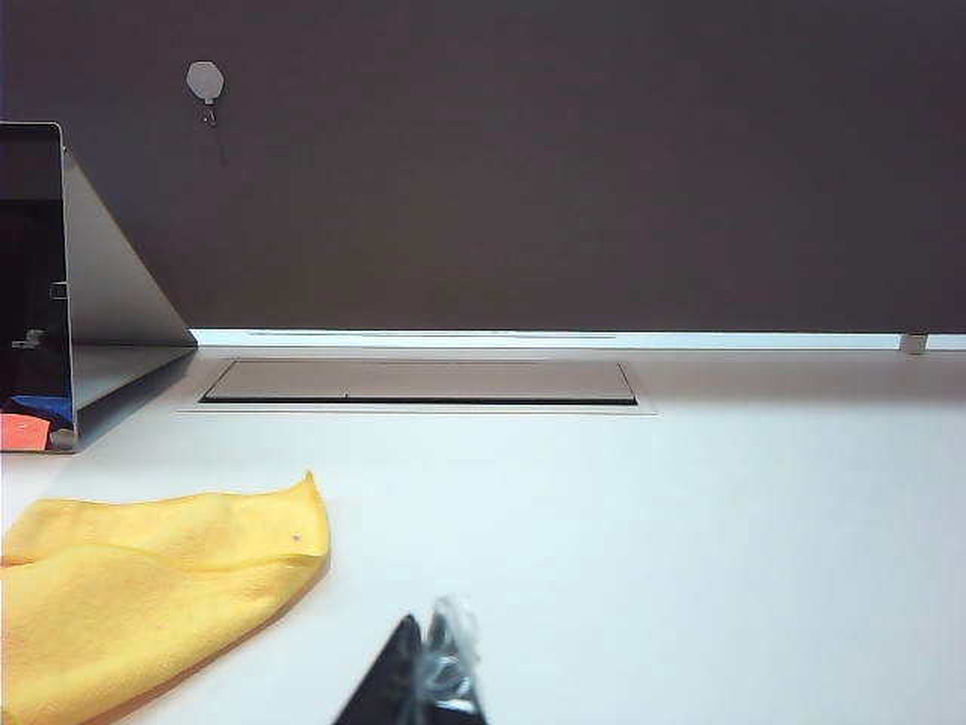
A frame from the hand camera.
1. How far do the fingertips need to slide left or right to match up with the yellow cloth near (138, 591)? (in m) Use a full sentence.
The off-center distance of the yellow cloth near (138, 591) from the gripper centerline is 0.168 metres to the left.
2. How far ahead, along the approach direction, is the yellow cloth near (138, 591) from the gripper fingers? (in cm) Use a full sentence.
Looking down the gripper's axis, the fingertips are behind the yellow cloth near (138, 591) by 16.3 centimetres.
